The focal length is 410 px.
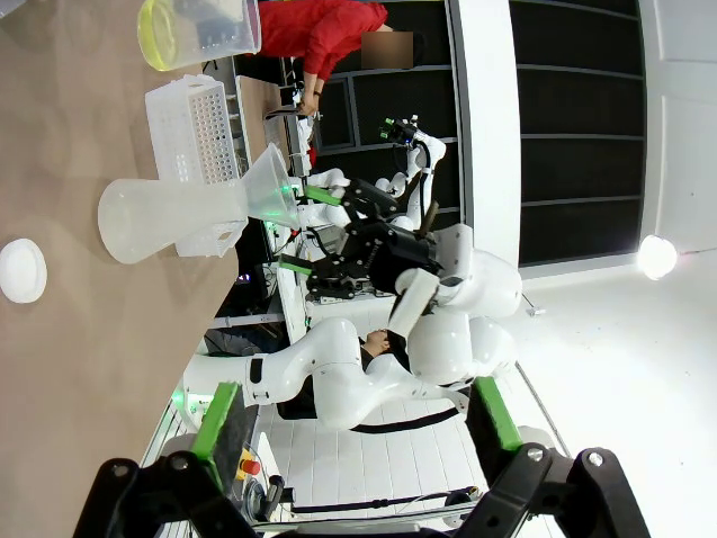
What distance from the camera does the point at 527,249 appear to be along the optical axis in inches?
198.83

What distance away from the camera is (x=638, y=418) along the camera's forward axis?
2.646 meters

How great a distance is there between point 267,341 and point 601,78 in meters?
4.950

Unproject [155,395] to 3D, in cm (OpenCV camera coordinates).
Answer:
(-26.6, 16.5, 47.2)

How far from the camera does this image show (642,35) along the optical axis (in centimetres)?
388.9

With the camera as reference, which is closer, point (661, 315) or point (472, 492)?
point (472, 492)

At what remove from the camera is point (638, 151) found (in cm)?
456.3

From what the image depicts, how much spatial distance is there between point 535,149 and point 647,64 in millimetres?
2291

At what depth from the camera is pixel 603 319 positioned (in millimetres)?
4017

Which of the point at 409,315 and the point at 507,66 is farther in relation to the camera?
the point at 507,66

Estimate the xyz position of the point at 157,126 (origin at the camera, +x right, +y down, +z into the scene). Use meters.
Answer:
(-0.299, -0.212, 0.530)

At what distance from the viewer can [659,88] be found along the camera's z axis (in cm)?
399.4

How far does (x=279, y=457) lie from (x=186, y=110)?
294.5cm

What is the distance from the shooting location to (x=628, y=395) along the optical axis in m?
2.914

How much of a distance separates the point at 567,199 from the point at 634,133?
144.5 cm

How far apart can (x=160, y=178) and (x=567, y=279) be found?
17.670 ft

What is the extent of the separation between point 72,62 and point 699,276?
19.881 feet

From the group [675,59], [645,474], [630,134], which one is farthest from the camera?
[630,134]

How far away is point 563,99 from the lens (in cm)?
425.6

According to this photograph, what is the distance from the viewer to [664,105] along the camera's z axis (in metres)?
3.979

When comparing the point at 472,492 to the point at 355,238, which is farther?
the point at 472,492

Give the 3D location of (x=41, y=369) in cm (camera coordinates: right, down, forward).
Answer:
(-27.5, 8.6, 26.9)

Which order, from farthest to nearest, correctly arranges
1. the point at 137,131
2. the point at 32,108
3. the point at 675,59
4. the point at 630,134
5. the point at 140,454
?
the point at 630,134 → the point at 675,59 → the point at 137,131 → the point at 140,454 → the point at 32,108
